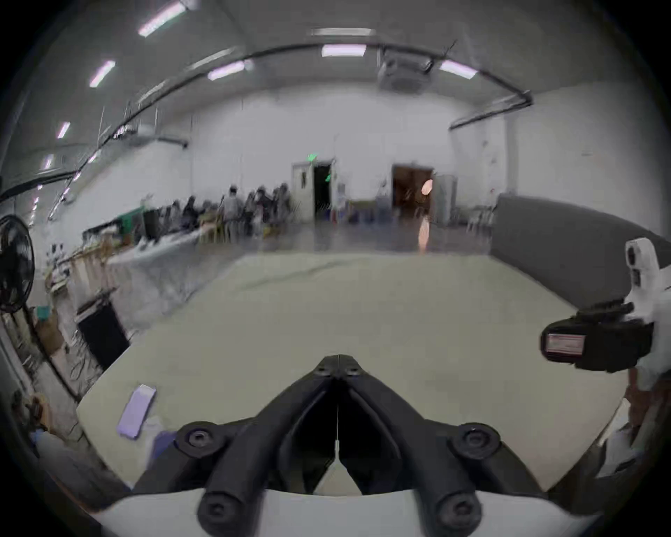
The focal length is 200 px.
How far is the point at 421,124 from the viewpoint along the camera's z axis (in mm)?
5534

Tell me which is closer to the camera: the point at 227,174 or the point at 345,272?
the point at 345,272

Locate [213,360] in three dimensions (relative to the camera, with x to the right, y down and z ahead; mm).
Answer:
(-344, 256, 453)

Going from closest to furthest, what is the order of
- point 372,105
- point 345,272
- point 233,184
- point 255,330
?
point 255,330, point 345,272, point 372,105, point 233,184

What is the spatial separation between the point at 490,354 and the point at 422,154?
24.753 feet

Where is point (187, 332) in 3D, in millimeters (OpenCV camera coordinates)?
(-519, 221, 549)

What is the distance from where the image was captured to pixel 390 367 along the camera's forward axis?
0.45 meters

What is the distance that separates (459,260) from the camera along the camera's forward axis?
1.25 m

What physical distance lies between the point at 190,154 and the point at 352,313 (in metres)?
9.43

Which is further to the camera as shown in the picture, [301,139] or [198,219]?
[301,139]

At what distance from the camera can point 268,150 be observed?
6052 mm

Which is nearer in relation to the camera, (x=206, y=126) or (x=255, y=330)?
(x=255, y=330)

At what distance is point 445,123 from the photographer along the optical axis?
5.41m

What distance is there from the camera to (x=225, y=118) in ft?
17.94

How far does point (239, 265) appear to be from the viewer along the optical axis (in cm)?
118.9

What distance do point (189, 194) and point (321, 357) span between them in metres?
9.22

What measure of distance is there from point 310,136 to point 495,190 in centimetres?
718.4

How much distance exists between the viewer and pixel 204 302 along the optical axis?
0.74 m

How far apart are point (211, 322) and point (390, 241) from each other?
4040mm

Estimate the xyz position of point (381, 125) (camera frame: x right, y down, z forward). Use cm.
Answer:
(157.1, -501.1, 565.5)

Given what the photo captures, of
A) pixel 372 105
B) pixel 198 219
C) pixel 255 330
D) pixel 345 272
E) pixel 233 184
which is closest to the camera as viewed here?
pixel 255 330

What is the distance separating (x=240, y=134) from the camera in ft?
18.95

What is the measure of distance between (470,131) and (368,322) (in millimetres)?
8978
